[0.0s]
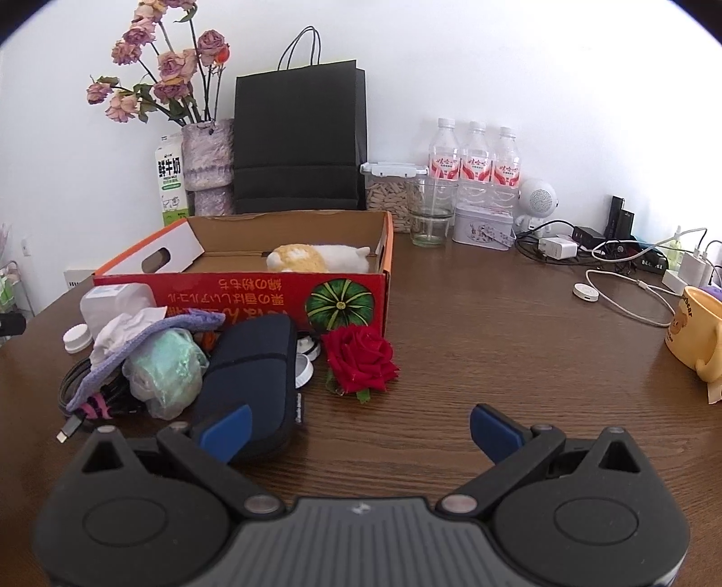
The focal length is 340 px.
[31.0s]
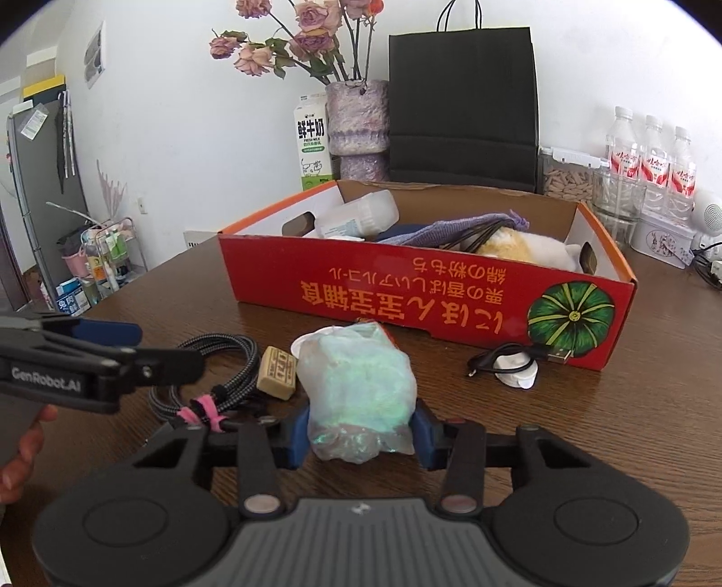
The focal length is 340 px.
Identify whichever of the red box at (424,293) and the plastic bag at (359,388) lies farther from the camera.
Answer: The red box.
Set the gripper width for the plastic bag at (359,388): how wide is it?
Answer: 4.0 cm.
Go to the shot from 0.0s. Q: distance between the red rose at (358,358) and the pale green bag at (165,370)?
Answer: 14.1 cm.
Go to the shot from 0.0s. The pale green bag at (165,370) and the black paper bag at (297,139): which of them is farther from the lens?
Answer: The black paper bag.
